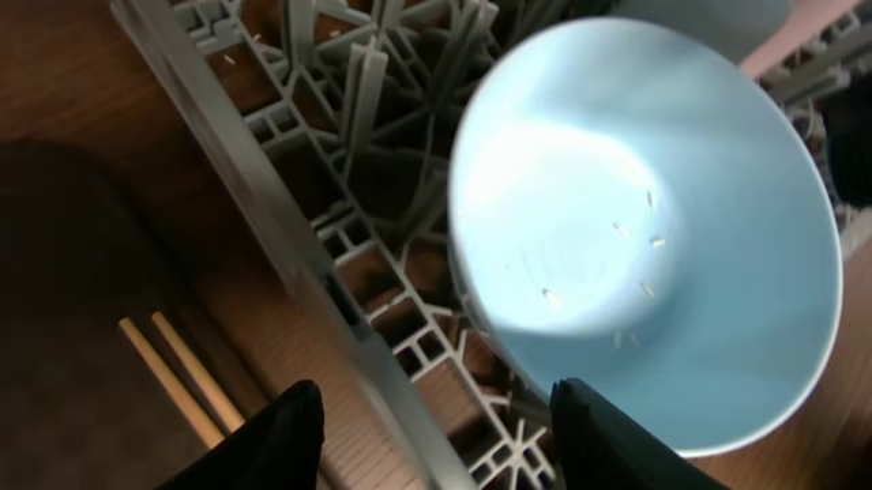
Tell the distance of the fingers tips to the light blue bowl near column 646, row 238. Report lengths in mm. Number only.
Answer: 107
